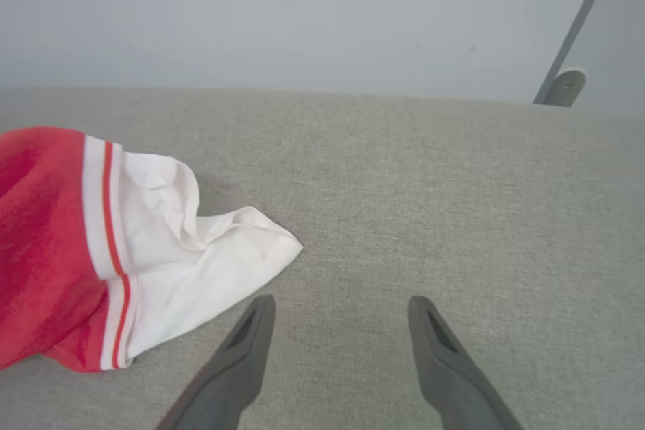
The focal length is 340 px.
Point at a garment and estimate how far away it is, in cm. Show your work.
Pixel: (68, 265)
Endpoints: (90, 136), (103, 370)
Size in the image = sqrt((103 - 90)^2 + (370 - 136)^2) = 234 px
Physical size ≈ 13.3 cm
Distance = focal length * physical size / size in the image = 340 * 13.3 / 234 = 19.3 cm
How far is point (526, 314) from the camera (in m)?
0.208
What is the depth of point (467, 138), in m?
0.282
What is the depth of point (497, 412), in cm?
6.7
